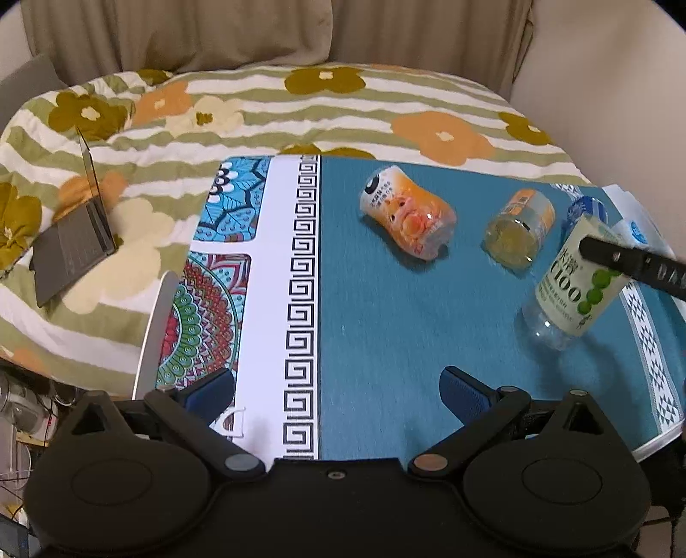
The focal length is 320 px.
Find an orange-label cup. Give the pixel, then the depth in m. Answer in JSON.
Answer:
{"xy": [407, 219], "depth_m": 0.267}

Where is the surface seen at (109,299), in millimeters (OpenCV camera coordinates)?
(-411, 6, 470)

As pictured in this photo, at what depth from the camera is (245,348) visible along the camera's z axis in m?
0.249

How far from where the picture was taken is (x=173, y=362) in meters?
0.225

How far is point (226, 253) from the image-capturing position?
0.298 m

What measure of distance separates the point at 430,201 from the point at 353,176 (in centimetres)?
13.4

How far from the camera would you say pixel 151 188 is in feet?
2.057

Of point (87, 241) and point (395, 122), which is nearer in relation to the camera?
point (87, 241)

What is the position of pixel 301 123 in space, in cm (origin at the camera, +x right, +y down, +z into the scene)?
(-9.8, -46.3, 76.8)

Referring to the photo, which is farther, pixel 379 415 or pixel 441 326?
pixel 441 326

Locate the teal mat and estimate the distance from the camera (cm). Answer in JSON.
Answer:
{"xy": [386, 322], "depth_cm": 27.0}

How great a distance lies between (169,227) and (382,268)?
471 mm

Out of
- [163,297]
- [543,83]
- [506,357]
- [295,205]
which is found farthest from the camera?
[543,83]

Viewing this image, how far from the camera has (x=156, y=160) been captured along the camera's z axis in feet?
2.220

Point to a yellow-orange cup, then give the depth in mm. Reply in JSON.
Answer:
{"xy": [521, 223], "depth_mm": 262}

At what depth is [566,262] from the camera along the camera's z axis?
200 mm

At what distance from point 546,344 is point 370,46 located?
1.412 meters

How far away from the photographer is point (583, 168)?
33.48 inches

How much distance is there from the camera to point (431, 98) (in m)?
0.883

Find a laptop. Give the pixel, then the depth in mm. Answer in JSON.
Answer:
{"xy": [73, 241], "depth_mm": 520}

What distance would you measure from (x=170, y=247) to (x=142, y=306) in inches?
4.94

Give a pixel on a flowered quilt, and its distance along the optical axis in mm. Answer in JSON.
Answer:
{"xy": [257, 112], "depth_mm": 807}
